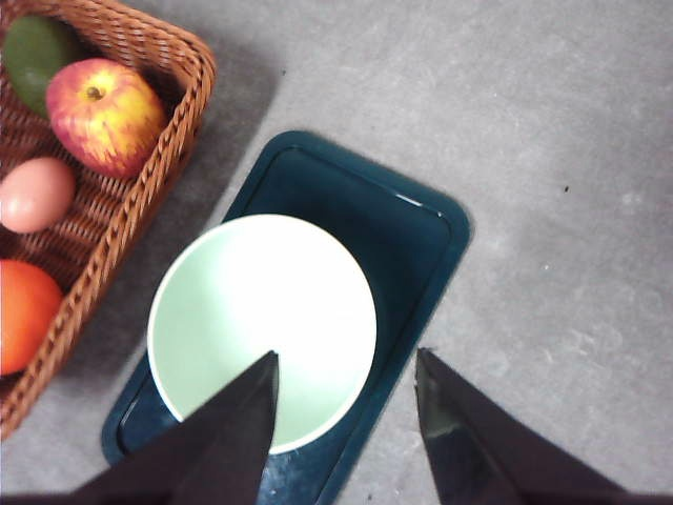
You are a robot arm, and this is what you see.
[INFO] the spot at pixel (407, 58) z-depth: 35.4 cm.
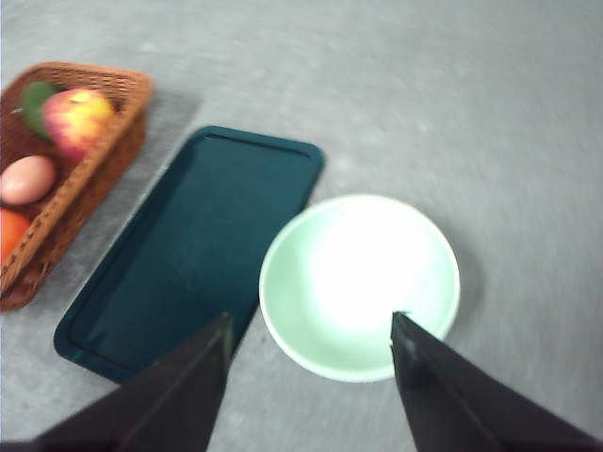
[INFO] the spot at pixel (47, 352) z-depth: 37.2 cm.
